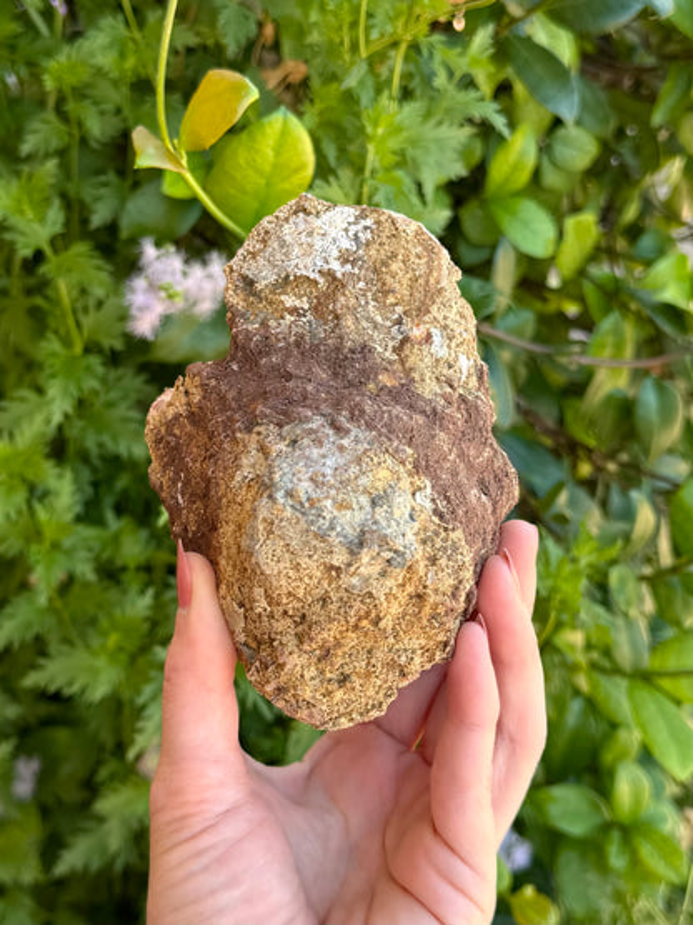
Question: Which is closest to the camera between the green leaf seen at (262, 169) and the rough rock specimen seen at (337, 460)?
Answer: the rough rock specimen

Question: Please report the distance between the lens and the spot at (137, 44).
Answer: 42.1 centimeters

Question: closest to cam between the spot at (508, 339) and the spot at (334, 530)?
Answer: the spot at (334, 530)

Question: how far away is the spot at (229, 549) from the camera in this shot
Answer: 32.2 centimeters

